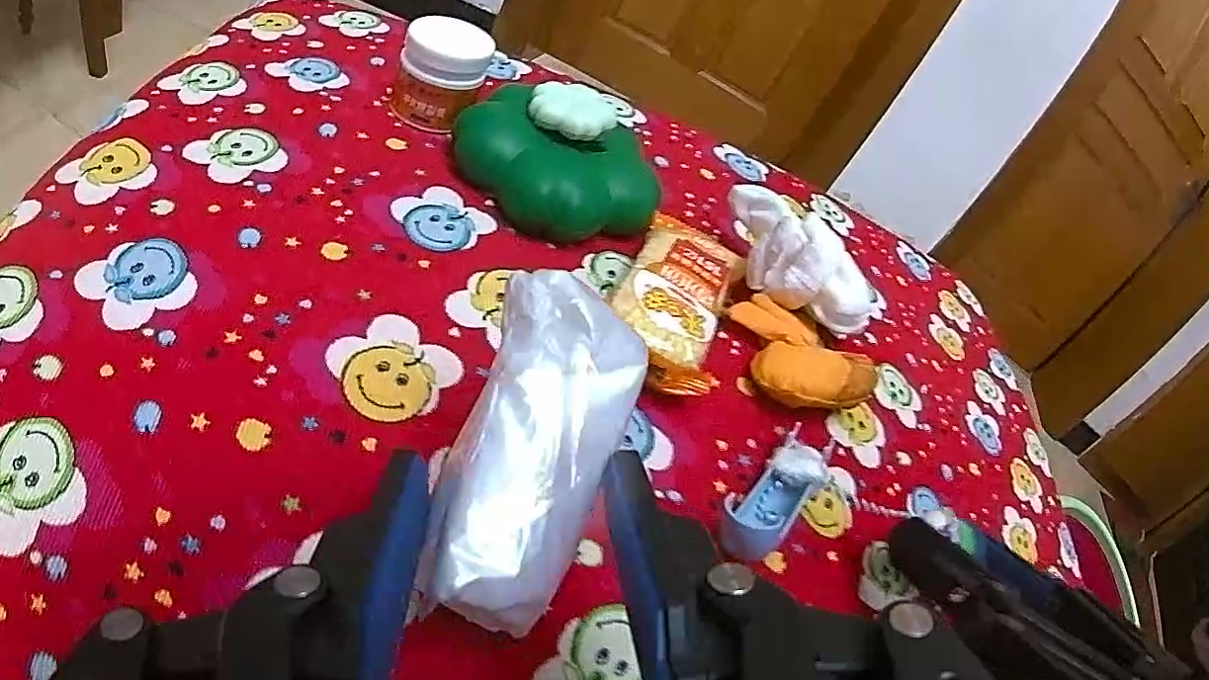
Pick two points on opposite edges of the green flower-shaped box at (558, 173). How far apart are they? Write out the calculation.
Real size: about 9.3 cm
Edges: (452, 126), (652, 215)
Size in pixels = sqrt((652 - 452)^2 + (215 - 126)^2) = 219 px
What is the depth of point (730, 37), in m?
1.474
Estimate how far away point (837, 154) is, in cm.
135.8
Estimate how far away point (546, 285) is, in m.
0.127
